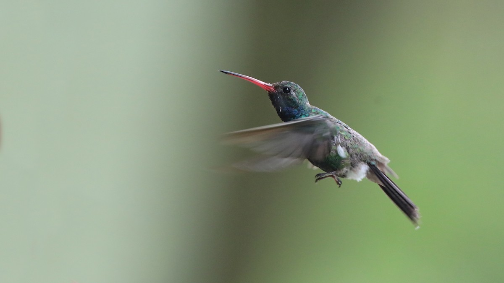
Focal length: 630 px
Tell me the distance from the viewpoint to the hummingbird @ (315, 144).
0.217 m.
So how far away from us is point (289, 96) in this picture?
0.225 m.
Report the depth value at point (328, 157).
0.227 m.
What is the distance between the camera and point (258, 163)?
0.213 m.
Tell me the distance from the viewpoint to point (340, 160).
0.230 m.
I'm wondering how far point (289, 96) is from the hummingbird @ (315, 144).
0.021 m.
